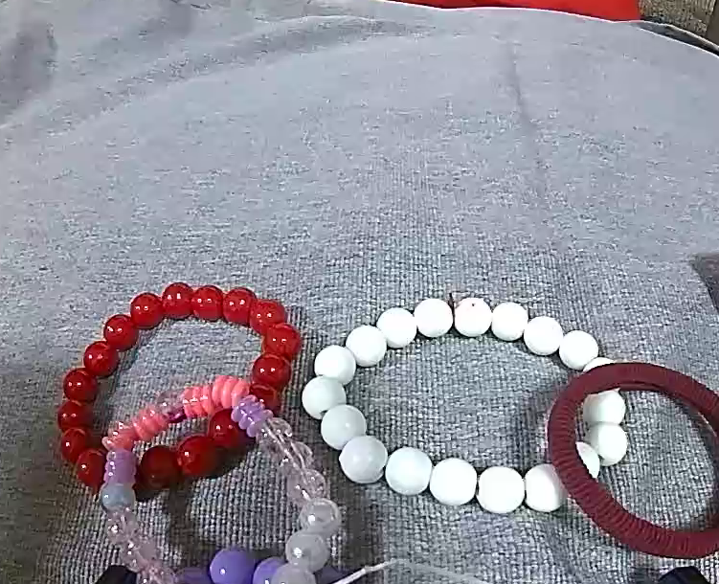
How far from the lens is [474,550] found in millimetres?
104

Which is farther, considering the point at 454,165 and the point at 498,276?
the point at 454,165

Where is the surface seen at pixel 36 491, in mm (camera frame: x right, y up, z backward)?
(-79, -44, -121)

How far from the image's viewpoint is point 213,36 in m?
0.379

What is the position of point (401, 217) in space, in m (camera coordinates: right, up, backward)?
(0.014, 0.025, -0.194)

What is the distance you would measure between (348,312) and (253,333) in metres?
0.026

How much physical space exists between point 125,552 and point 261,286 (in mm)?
86

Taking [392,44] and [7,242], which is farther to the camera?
[392,44]

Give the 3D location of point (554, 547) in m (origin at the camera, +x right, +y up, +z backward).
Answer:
(0.039, -0.049, -0.103)

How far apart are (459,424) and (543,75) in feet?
0.870

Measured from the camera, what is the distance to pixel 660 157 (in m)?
0.241

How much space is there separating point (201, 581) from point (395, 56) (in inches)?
12.37

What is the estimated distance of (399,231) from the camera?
0.187 metres

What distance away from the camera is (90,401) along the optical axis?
0.140 meters

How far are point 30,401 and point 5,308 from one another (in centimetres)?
4.8

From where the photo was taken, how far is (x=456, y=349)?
0.480 ft

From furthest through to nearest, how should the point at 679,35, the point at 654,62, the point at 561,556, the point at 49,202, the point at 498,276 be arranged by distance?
the point at 679,35 → the point at 654,62 → the point at 49,202 → the point at 498,276 → the point at 561,556

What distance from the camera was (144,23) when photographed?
37.9 cm

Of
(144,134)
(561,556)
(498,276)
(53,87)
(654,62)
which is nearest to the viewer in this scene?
(561,556)

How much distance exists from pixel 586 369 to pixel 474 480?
0.152 ft

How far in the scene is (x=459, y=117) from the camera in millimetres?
262

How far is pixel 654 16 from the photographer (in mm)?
766

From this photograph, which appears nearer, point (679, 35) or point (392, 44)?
point (392, 44)
